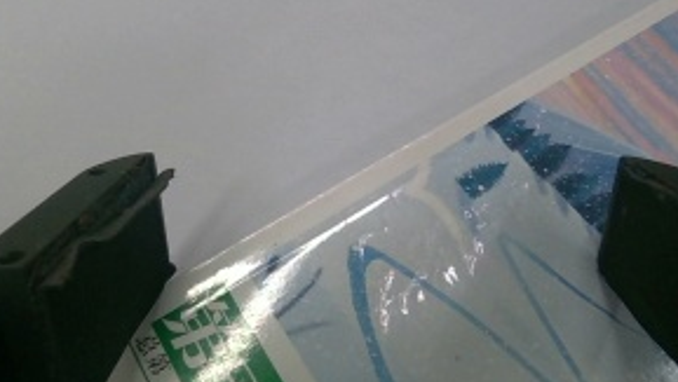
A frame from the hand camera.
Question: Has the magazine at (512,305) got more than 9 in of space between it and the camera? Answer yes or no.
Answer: No.

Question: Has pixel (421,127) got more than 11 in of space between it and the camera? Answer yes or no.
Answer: No.

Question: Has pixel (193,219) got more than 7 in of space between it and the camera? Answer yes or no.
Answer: No.

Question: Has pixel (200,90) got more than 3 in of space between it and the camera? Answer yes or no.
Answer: Yes.

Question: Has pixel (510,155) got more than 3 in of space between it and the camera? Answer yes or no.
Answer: Yes.

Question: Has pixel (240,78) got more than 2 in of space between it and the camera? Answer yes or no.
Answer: Yes.

